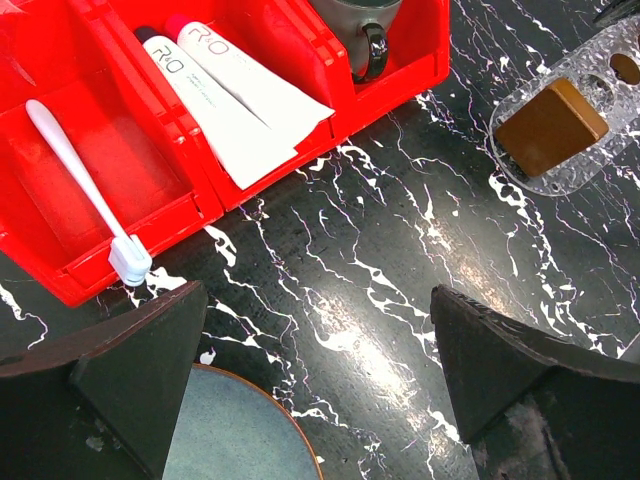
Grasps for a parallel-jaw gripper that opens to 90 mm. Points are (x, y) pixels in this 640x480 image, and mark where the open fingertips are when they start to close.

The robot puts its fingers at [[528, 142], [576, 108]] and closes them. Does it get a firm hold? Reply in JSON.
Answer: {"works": true}

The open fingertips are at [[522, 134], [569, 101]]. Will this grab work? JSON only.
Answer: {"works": true}

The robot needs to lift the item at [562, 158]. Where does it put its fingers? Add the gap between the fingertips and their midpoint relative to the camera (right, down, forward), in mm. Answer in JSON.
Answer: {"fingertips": [[516, 91], [584, 166]], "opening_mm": 87, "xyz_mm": [198, -100, 334]}

